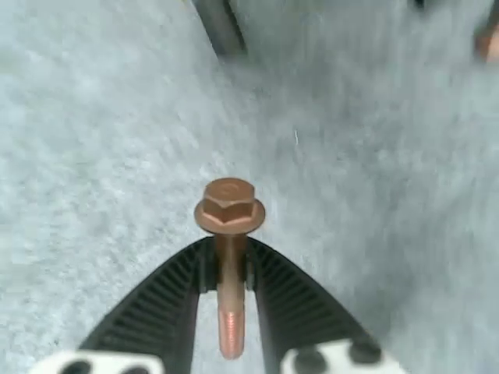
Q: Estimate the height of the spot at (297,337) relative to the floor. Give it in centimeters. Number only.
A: 14.9
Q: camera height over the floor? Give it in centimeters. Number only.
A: 22.2
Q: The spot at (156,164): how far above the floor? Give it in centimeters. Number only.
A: 0.0
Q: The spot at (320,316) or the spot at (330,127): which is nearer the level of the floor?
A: spot at (330,127)
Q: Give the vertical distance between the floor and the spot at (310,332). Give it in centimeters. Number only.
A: 14.7
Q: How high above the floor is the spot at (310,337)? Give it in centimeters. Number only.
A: 14.9
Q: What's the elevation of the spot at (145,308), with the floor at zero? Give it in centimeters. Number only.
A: 14.2
